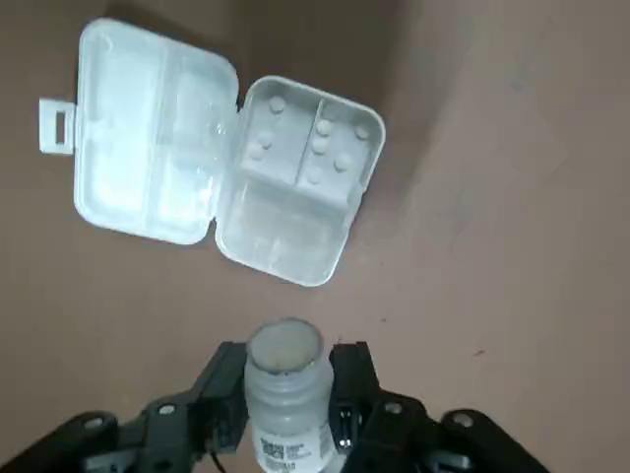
Tell me how far into the scene the small white medicine bottle at [283, 389] sits, measured from the camera. Report lengths in centimetres. Answer: The depth is 11.0 centimeters.
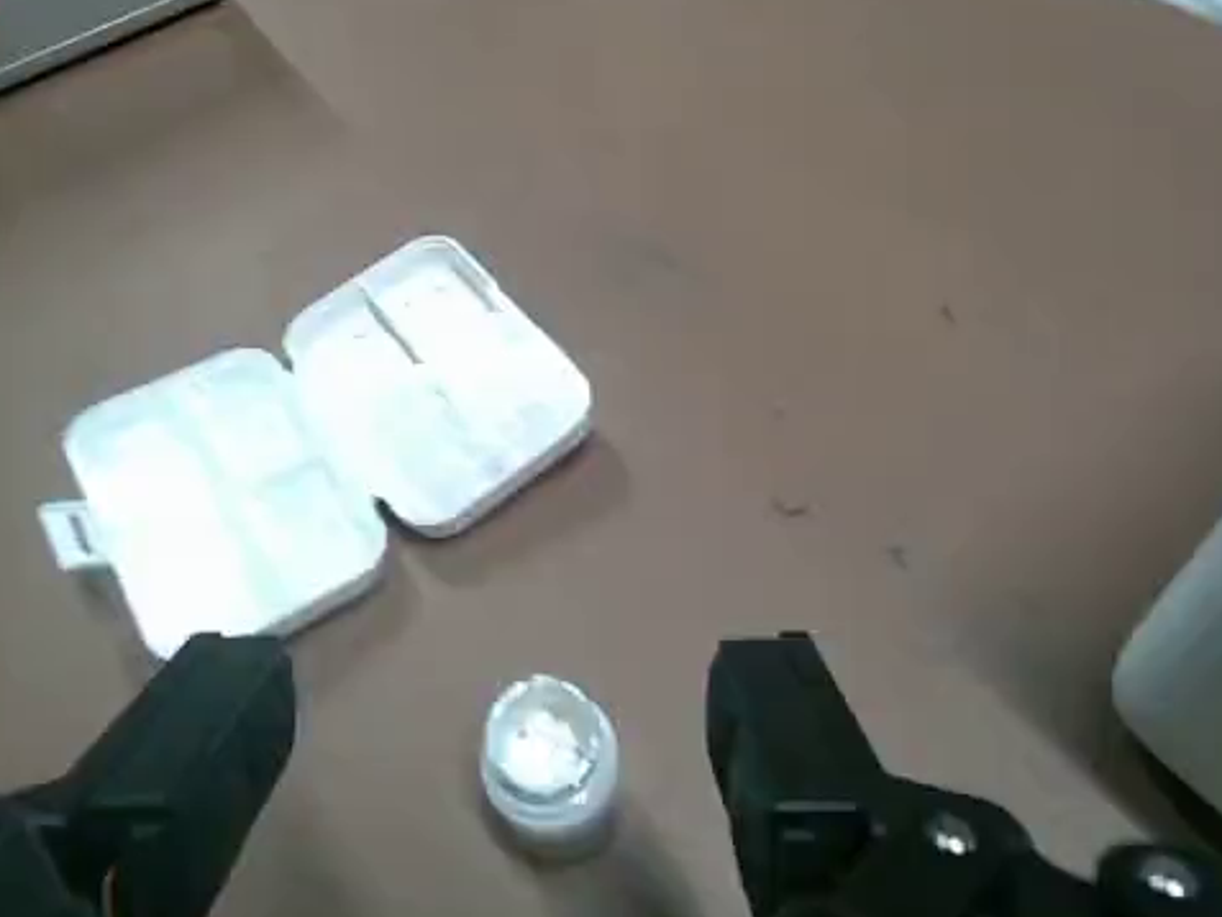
Tell me how far into the scene the open medicine box at [329, 452] sits, measured from the camera. Report lengths in centimetres. Answer: The depth is 32.8 centimeters.
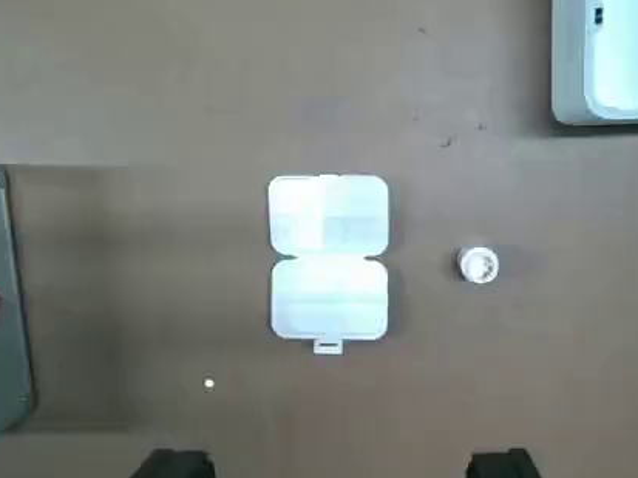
Tell me how far into the scene the medicine bottle at [479, 265] sits, measured from the camera. Report lengths in centimetres. Answer: The depth is 53.6 centimeters.
